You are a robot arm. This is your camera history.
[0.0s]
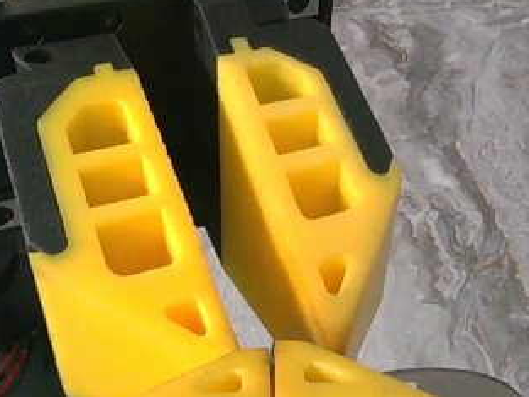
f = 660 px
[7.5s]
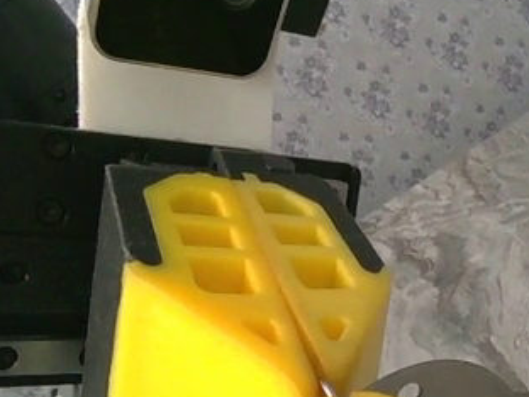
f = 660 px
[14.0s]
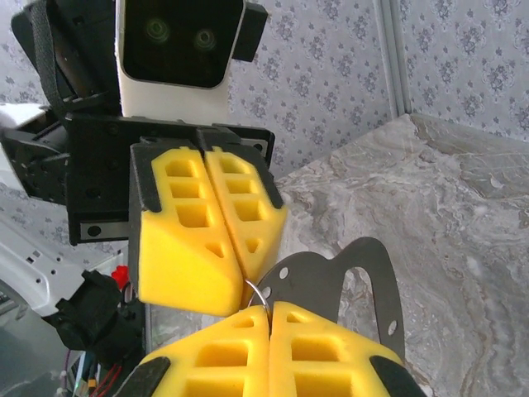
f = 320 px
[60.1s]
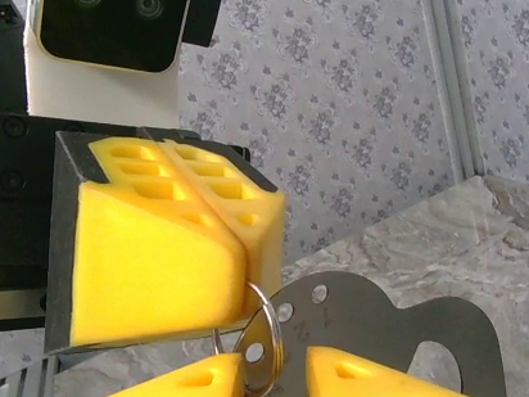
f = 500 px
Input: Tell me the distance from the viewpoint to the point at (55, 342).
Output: 11.4cm
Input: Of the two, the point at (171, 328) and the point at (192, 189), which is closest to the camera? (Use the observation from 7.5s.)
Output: the point at (171, 328)
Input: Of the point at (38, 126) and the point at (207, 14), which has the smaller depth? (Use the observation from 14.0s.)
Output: the point at (207, 14)
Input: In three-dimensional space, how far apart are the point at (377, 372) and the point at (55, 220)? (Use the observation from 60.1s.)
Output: 8.4cm
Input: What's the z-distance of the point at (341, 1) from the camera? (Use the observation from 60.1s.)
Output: 73.5cm
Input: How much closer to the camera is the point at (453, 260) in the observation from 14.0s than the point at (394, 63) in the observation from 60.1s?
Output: 35.8cm
